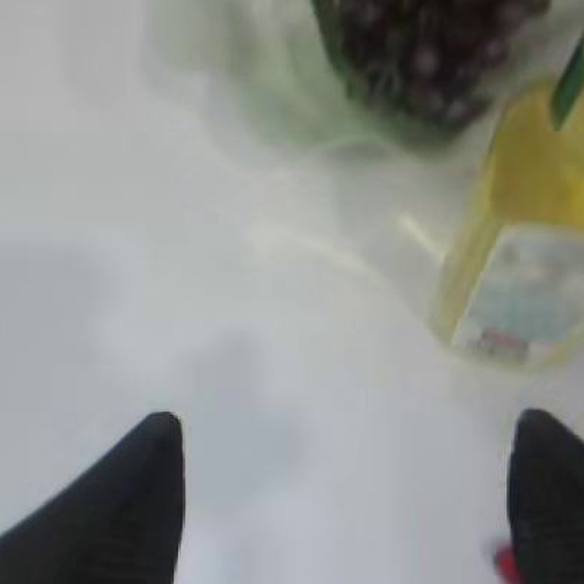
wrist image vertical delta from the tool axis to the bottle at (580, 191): Up 2.2 centimeters.
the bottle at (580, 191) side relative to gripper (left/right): Right.
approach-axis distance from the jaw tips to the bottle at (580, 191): 9.0 centimeters.
